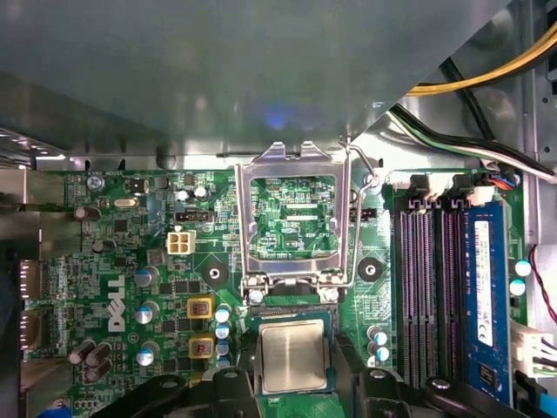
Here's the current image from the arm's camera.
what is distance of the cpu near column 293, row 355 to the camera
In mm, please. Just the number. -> 158
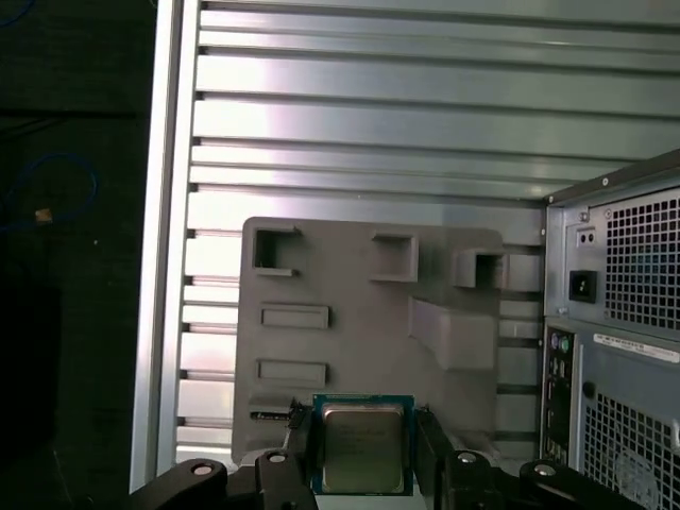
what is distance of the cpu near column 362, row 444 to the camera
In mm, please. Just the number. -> 147
